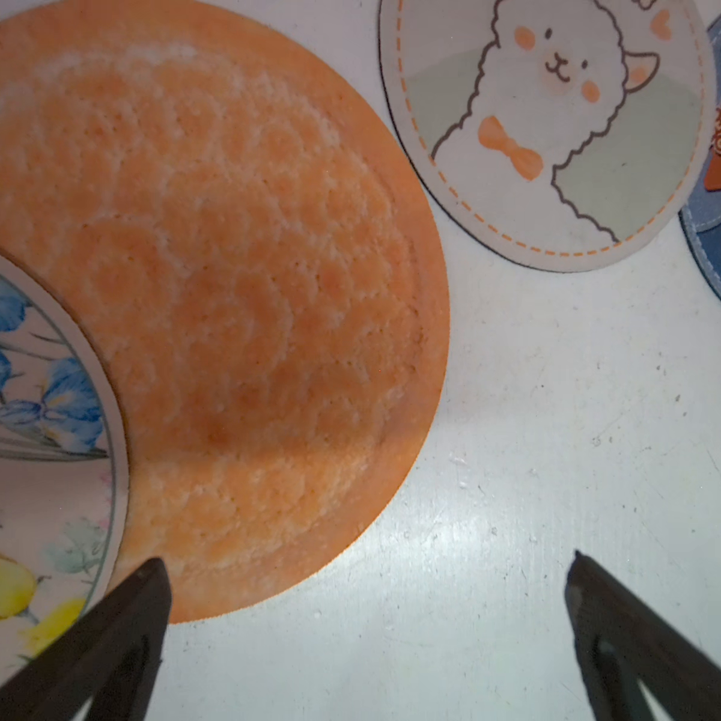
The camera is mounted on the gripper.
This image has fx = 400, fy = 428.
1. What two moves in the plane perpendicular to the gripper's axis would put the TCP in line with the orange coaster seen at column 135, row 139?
Left by 0.083 meters, then up by 0.088 meters
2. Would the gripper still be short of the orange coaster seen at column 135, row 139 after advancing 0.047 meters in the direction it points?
Yes
